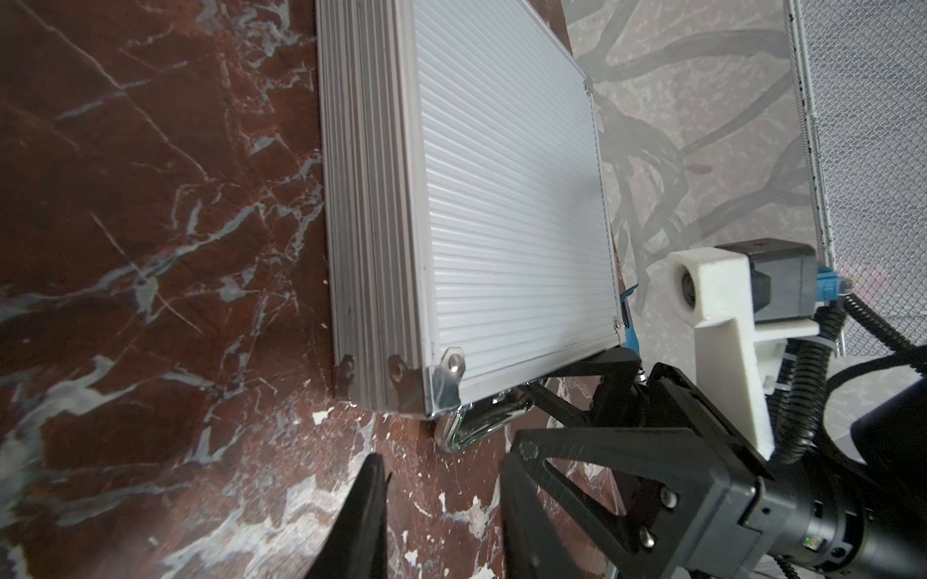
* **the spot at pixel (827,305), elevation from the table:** 0.17 metres.
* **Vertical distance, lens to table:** 0.14 metres.
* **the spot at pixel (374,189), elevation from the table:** 0.04 metres.
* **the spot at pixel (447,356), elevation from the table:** 0.06 metres.
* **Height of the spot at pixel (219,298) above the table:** 0.00 metres.
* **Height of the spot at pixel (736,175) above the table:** 0.14 metres.
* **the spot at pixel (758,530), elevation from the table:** 0.13 metres.
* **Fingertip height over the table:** 0.07 metres.
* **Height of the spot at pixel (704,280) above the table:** 0.13 metres.
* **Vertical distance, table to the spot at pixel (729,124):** 0.14 metres.
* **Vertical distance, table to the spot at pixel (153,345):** 0.00 metres.
